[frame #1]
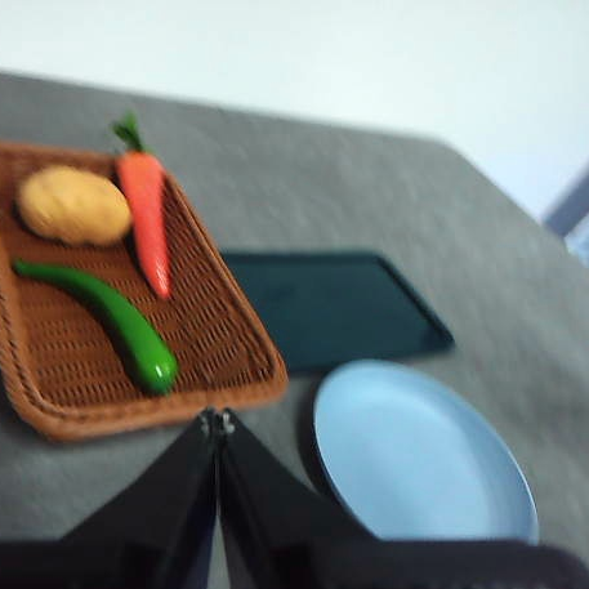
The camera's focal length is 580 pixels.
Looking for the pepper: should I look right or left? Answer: left
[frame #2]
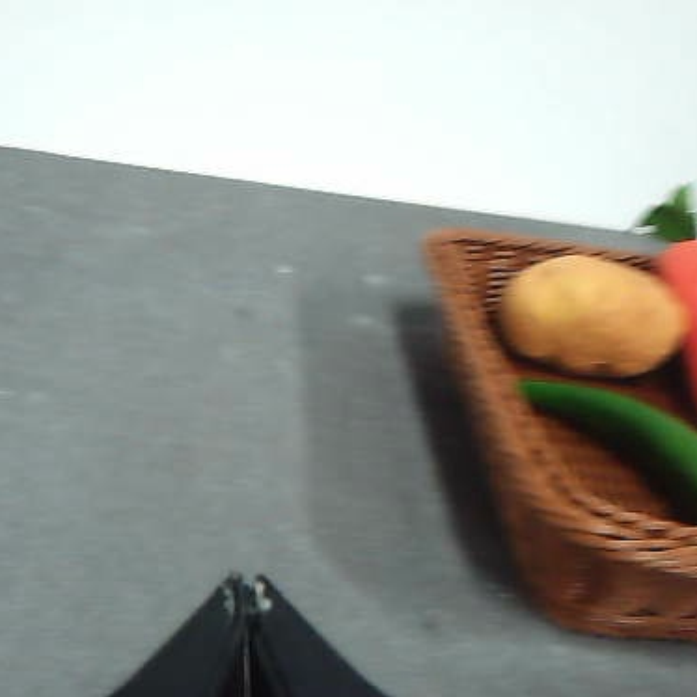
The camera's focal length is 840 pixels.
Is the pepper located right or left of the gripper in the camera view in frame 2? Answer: right
